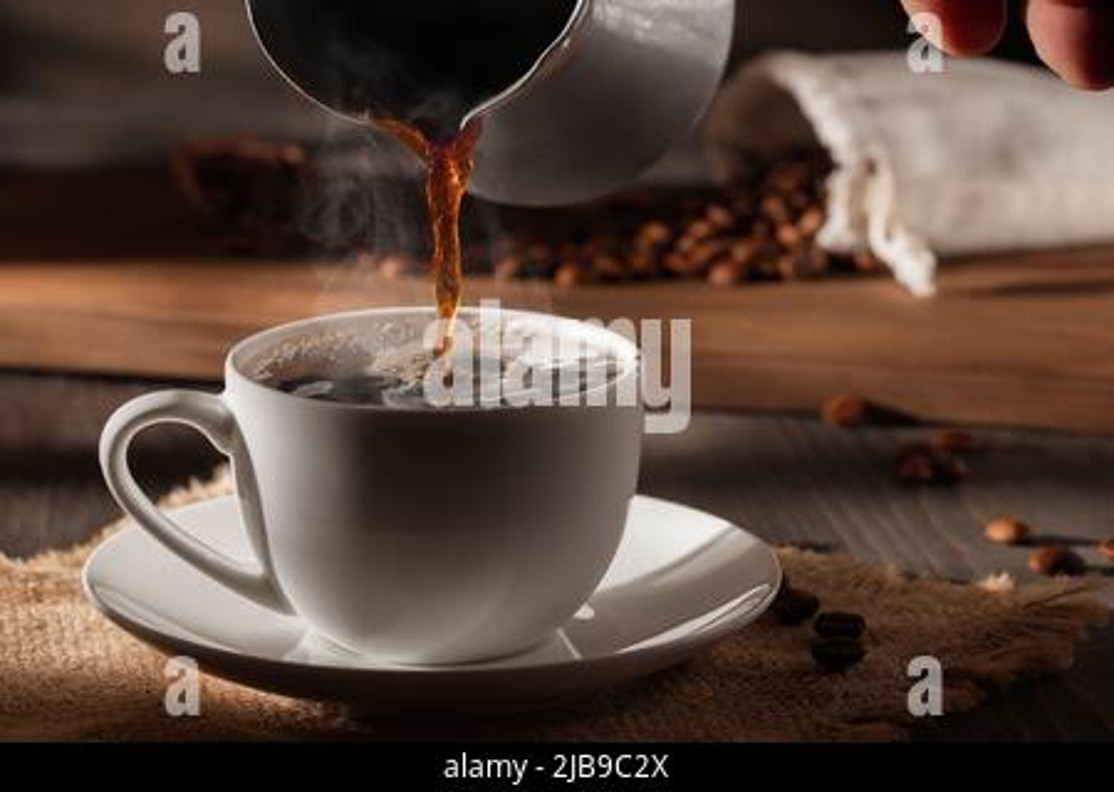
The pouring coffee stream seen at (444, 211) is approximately 7 millimetres in width.
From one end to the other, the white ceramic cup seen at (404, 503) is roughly 110 millimetres.
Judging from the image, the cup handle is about 55 millimetres long.
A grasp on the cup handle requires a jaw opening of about 28 millimetres.
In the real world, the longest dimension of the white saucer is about 146 millimetres.
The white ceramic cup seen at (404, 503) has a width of 73 millimetres.
